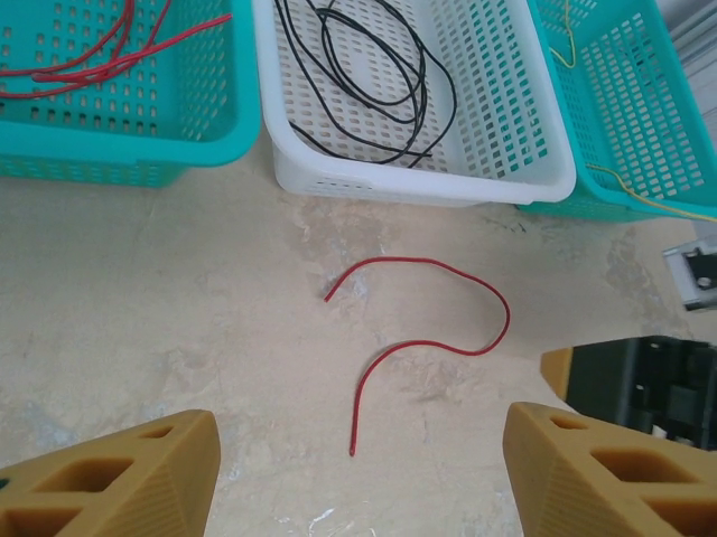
What's the depth of the point at (33,241) in this frame? In metres, please.
Answer:
0.268 m
Which is farther from the spot the photo was taken from, the point at (501,122) or the point at (368,502)?
Answer:
the point at (501,122)
What depth does the camera see the point at (567,20) at? In metres, please.
Answer:
0.591 m
